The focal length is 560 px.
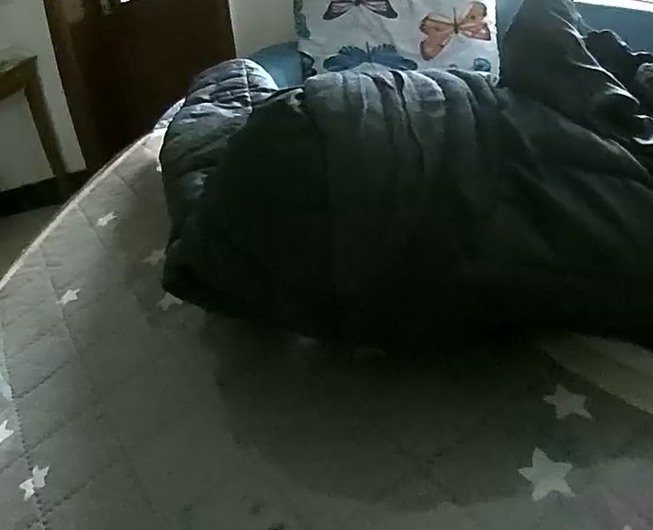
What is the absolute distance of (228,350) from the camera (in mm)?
301

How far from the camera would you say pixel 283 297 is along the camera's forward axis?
0.247 meters

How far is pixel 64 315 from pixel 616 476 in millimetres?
365

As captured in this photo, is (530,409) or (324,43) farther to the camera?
(324,43)

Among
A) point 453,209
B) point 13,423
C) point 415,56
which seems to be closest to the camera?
point 453,209

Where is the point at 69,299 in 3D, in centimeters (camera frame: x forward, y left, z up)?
(39.2, 19.6, -1.3)

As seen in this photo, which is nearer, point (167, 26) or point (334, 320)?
point (334, 320)

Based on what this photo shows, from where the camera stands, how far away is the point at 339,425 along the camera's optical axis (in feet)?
0.789

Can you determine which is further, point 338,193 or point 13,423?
point 13,423

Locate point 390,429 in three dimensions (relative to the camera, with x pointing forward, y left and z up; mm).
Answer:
(232, -27, -71)

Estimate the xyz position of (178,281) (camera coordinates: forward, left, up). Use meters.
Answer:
(0.272, 0.074, -0.005)

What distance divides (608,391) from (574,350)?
29mm

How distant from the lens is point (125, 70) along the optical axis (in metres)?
2.248

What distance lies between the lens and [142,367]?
30.6 centimetres

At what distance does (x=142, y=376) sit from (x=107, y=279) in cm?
13.2

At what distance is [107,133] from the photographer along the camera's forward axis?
241.3cm

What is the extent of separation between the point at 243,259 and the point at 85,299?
0.668ft

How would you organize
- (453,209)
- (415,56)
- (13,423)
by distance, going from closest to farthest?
(453,209) < (13,423) < (415,56)

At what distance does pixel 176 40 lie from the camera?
2115mm

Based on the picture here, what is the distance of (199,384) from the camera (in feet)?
0.929

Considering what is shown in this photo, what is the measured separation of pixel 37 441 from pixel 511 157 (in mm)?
279

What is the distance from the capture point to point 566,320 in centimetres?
23.3

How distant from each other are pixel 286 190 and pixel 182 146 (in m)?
0.194
